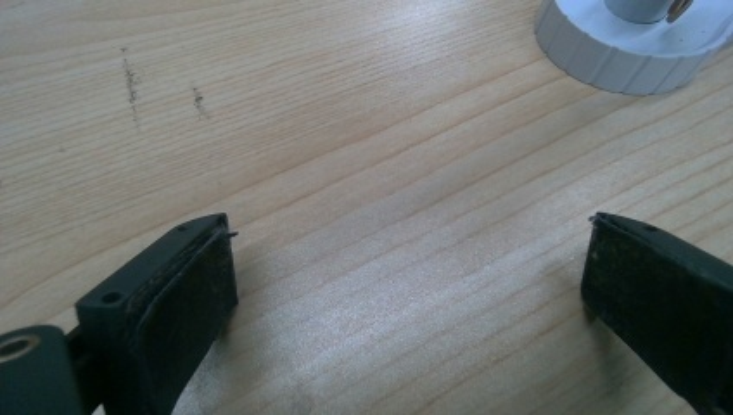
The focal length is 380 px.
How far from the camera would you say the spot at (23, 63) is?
0.135 meters
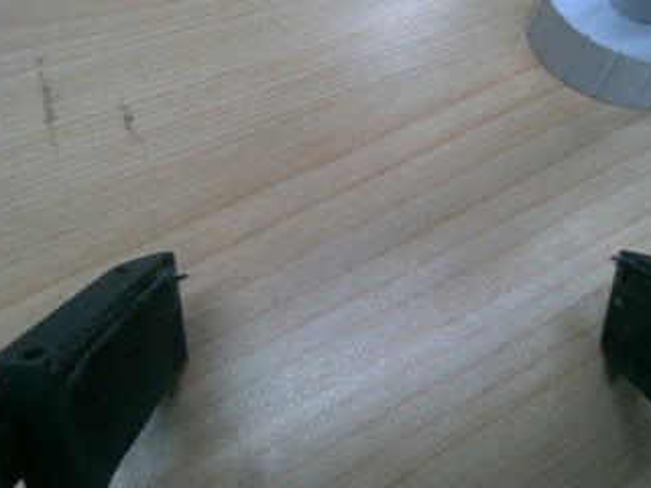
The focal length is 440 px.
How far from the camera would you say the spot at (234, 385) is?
0.093 meters
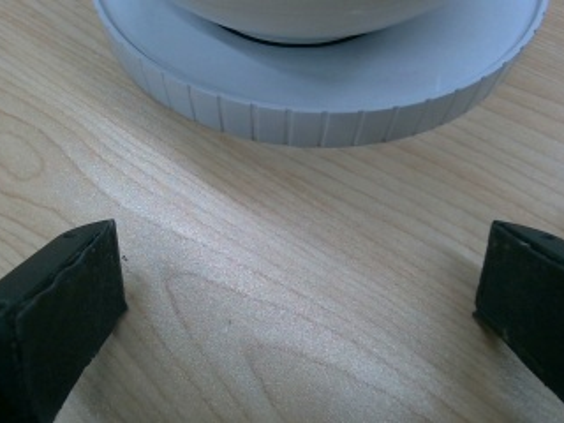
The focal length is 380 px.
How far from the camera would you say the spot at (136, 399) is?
0.085 meters
